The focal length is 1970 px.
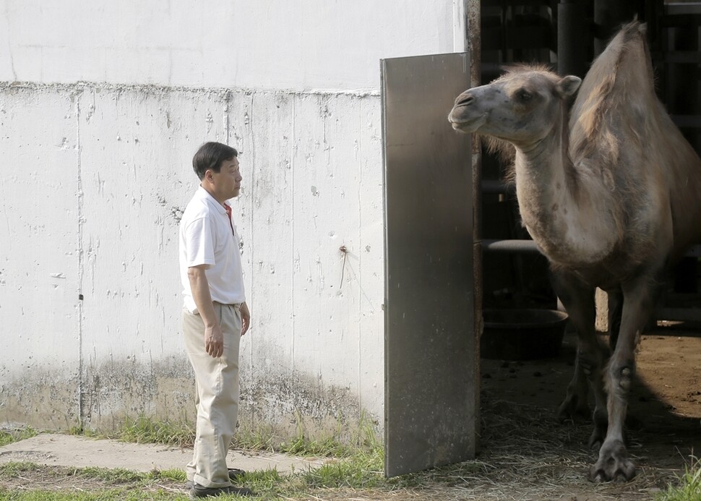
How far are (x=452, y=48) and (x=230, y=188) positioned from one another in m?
1.60

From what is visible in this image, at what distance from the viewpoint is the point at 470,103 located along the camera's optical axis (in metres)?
8.85

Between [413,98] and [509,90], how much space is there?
32.9 inches

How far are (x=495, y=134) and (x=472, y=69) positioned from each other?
56.4 inches

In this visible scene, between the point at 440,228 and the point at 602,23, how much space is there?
18.3ft

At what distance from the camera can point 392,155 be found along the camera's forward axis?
982 cm

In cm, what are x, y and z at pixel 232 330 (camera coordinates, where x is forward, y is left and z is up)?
(946, 57, -38)

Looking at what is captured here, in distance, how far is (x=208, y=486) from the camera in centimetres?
948

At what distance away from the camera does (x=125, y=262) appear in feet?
39.4

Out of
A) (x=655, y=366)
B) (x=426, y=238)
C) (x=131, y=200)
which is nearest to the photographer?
(x=426, y=238)

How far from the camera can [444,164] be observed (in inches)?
402

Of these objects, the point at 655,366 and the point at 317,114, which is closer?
the point at 317,114

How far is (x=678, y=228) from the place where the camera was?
12.0 metres

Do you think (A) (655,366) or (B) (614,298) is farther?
(A) (655,366)

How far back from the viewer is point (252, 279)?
11516mm

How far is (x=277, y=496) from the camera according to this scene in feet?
31.7

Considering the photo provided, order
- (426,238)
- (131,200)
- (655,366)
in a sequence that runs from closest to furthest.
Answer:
1. (426,238)
2. (131,200)
3. (655,366)

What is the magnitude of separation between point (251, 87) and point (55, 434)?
261 cm

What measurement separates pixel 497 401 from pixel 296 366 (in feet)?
6.71

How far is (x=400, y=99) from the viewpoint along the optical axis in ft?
32.1

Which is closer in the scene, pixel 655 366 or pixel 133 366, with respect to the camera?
pixel 133 366

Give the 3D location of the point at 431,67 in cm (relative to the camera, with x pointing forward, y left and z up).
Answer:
(995, -41, 92)

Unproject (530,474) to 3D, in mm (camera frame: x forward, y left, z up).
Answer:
(10211, -929, -1159)
